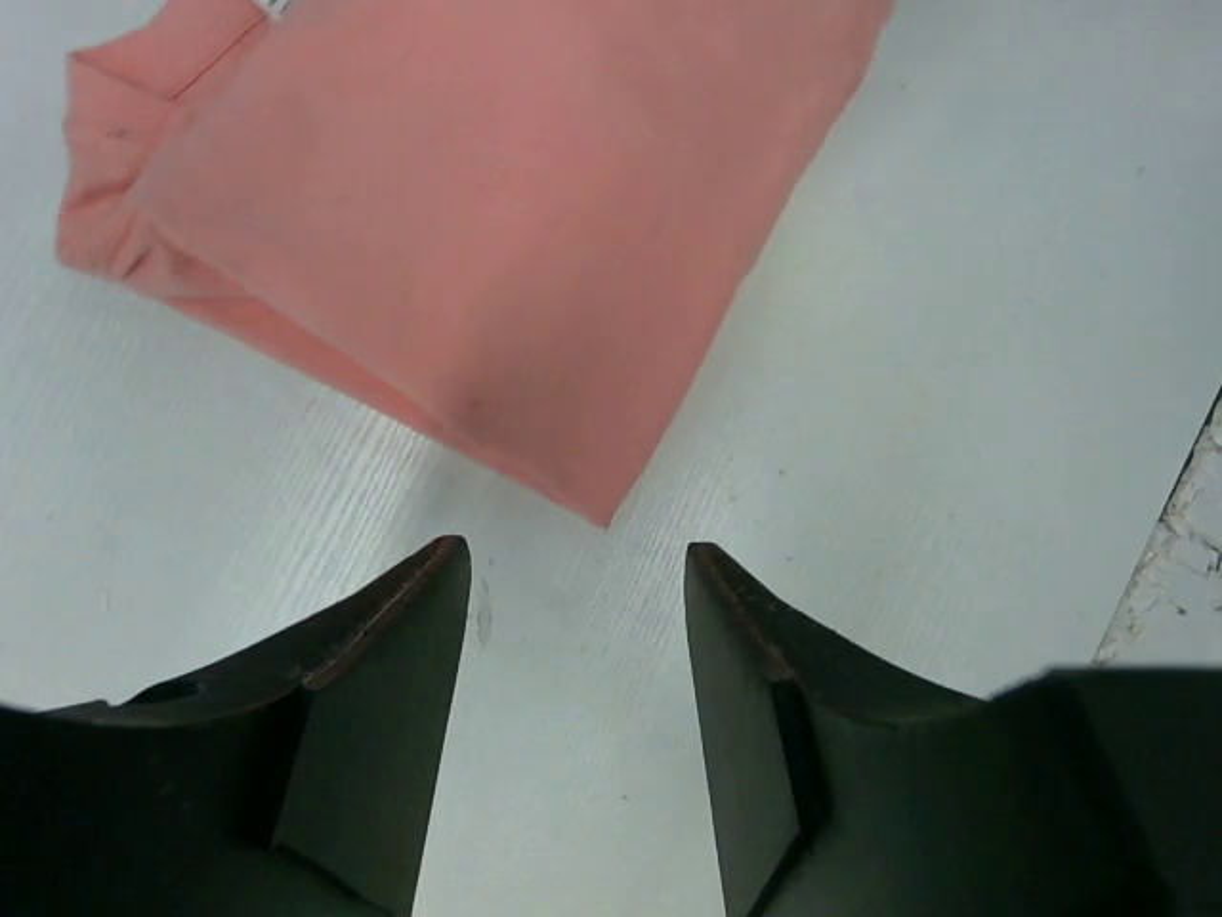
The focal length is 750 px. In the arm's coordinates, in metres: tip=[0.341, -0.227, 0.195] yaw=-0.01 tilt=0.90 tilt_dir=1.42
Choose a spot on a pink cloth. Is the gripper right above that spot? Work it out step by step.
Pink cloth: pixel (485, 214)
Where the gripper would land: (519, 510)
Gap right in the image ≈ -0.016 m
Gap up in the image ≈ 0.111 m
Image right, in the arm's axes = (cos(yaw), sin(yaw)) = (cos(-0.01), sin(-0.01)) = (1.000, -0.010)
Image up, in the arm's axes = (-sin(yaw), cos(yaw)) = (0.010, 1.000)
Move = gap right × image right + gap up × image up = -0.016 × (1.000, -0.010) + 0.111 × (0.010, 1.000) = (-0.015, 0.111) m
Goal = tip + move = (0.341, -0.227) + (-0.015, 0.111) = (0.326, -0.116) m
Distance to move = √((-0.015)² + 0.111²) = 0.112 m
Lined up (within 0.02 m)? 0.112 ≥ 0.02, so no
